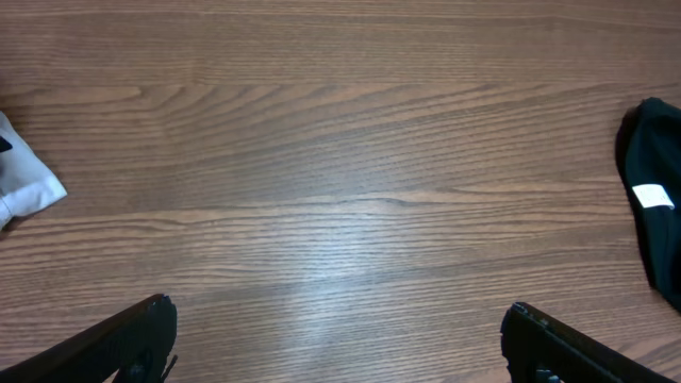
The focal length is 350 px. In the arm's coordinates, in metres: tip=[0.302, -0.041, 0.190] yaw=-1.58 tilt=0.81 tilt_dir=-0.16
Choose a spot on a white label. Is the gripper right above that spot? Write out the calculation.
White label: pixel (651, 193)
Going straight down, the gripper lands at: (299, 314)
Offset right in the image ≈ 0.367 m
Offset up in the image ≈ 0.125 m
Image right, in the arm's axes = (cos(yaw), sin(yaw)) = (cos(-1.58), sin(-1.58)) = (-0.009, -1.000)
Image up, in the arm's axes = (-sin(yaw), cos(yaw)) = (1.000, -0.009)
Move = offset right · image right + offset up · image up = 0.367 · (-0.009, -1.000) + 0.125 · (1.000, -0.009) = (0.122, -0.368) m
Target = tip + move = (0.302, -0.041) + (0.122, -0.368) = (0.424, -0.409) m
Distance to move = √(0.122² + (-0.368)²) = 0.388 m
Lined up (within 0.02 m)? 0.388 ≥ 0.02, so no
